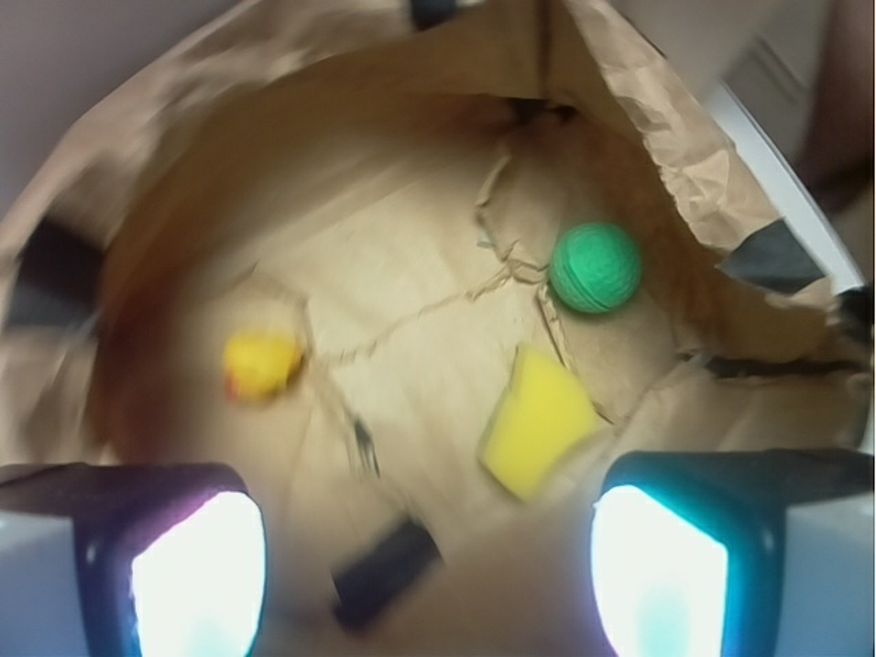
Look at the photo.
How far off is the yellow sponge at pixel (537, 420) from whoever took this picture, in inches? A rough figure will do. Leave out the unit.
8
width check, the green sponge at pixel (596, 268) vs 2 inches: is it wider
No.
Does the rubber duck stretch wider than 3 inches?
No.
